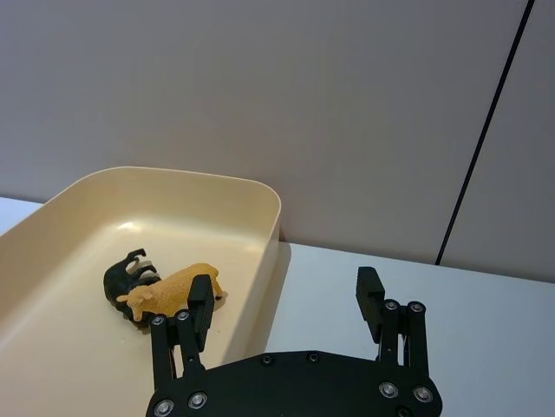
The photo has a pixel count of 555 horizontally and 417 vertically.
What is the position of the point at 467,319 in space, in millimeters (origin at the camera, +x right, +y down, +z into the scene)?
(187, 108, 331)

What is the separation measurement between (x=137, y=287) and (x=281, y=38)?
249mm

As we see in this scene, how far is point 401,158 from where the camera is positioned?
1.067ft

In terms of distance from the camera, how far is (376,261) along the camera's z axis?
392mm

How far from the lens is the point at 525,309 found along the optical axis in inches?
13.23

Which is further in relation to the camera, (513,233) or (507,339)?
(513,233)

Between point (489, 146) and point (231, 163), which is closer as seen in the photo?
point (489, 146)

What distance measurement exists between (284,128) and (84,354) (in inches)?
11.13

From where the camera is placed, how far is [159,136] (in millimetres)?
378

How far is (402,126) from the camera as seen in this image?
30.6 cm

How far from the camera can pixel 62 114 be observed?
15.30 inches

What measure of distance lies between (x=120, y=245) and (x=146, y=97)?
0.18 m

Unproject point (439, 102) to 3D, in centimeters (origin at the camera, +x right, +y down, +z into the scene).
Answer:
(13.8, -9.0, 28.7)

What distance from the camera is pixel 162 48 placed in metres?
0.31

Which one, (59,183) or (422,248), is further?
(59,183)

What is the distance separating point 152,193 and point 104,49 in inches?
6.45

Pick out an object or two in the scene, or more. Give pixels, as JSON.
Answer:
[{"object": "box", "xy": [270, 218]}]

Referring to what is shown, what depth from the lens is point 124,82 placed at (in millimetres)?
344
